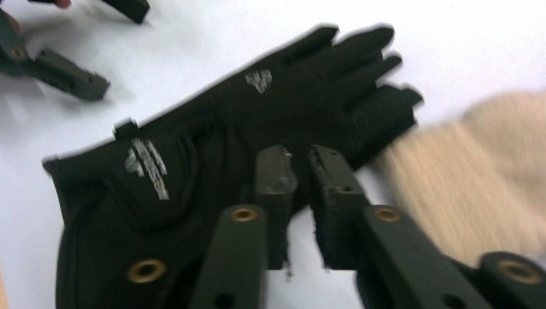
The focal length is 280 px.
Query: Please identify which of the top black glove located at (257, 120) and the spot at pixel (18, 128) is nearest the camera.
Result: I'd say the top black glove located at (257, 120).
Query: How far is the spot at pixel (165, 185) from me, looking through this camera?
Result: 124mm or so.
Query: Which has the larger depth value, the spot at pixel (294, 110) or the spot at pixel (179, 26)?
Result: The spot at pixel (179, 26) is further.
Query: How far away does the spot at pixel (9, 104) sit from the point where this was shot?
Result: Around 198mm.
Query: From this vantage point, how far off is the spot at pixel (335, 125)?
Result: About 153mm.
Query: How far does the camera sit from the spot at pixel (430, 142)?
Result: 151mm from the camera.
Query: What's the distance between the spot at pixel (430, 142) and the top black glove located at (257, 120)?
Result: About 94mm apart.
